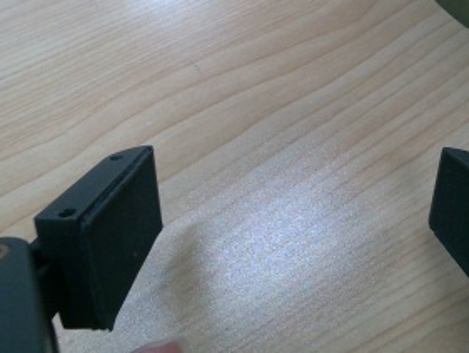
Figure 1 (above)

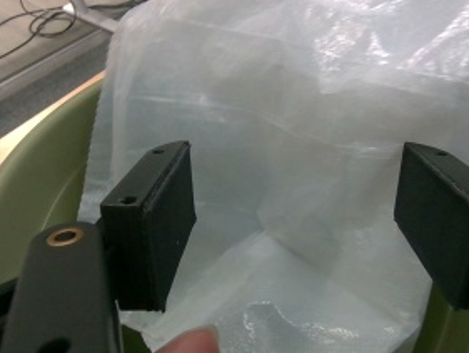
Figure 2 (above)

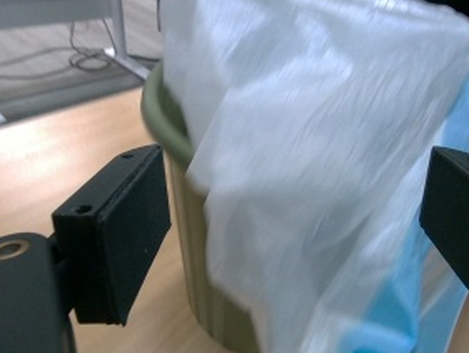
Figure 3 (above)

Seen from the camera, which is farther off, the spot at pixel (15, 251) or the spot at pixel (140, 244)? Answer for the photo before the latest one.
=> The spot at pixel (15, 251)
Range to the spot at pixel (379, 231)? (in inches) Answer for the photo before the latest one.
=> 5.2 inches
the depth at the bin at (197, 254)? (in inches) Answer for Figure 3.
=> 9.7 inches
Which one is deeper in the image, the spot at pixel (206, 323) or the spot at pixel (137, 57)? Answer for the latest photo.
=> The spot at pixel (137, 57)
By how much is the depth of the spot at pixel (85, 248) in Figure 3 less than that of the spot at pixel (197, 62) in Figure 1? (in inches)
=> 3.2 inches
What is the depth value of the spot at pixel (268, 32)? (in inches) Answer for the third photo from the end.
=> 6.3 inches
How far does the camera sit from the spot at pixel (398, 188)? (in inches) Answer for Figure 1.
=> 4.6 inches
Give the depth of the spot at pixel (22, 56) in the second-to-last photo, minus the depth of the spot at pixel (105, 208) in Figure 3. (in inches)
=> 66.9 inches
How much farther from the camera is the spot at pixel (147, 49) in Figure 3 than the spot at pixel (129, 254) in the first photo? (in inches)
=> 87.3 inches
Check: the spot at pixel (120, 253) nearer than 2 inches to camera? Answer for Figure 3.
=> Nope
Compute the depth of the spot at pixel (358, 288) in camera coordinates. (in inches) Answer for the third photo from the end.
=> 4.1 inches
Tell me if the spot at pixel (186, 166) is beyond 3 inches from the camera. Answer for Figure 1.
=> Yep
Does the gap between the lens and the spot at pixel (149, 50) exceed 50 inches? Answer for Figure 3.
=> Yep
